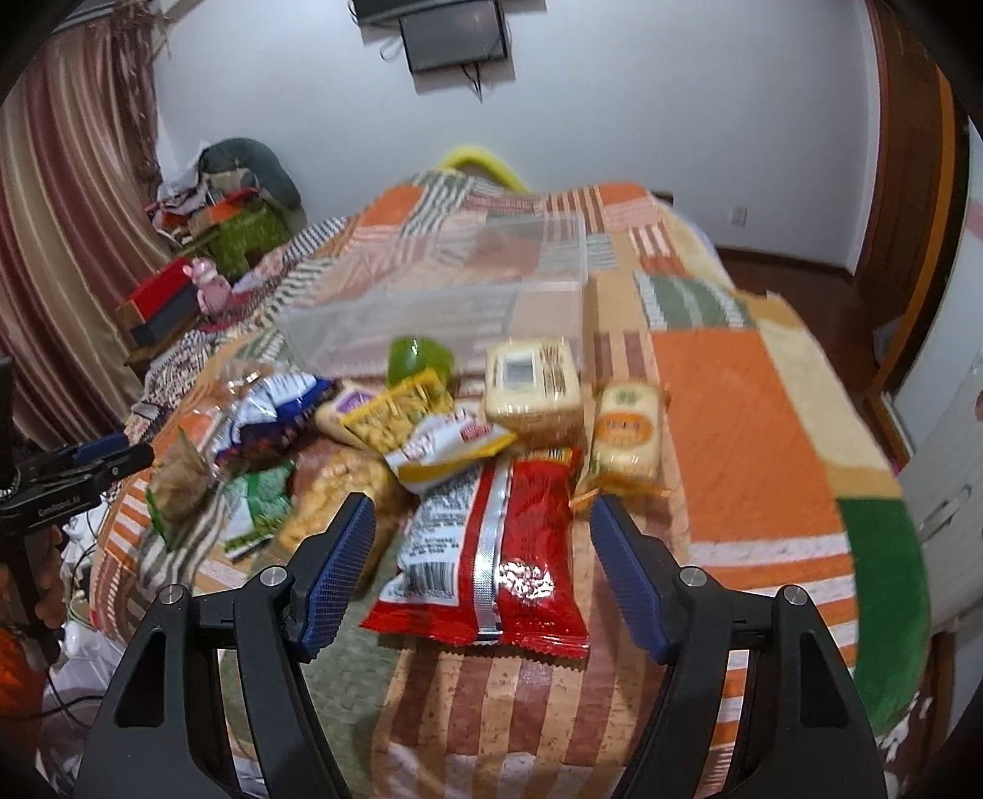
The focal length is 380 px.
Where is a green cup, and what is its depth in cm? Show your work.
Location: (418, 360)
Opposite edges: (388, 362), (454, 357)
Size in pixels = √((454 - 388)² + (362 - 357)²) = 66 px
Real size ≈ 4.4 cm
Distance from the camera = focal length × real size / size in pixels = 380 × 4.4 / 66 = 25.3 cm
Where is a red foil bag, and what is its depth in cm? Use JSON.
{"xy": [498, 547], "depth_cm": 14.0}
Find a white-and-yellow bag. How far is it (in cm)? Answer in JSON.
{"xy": [449, 446], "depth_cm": 17.4}
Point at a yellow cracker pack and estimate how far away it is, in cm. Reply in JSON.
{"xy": [532, 385], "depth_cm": 19.0}
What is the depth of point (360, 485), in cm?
18.4
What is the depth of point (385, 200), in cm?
79.1
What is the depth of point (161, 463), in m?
0.235
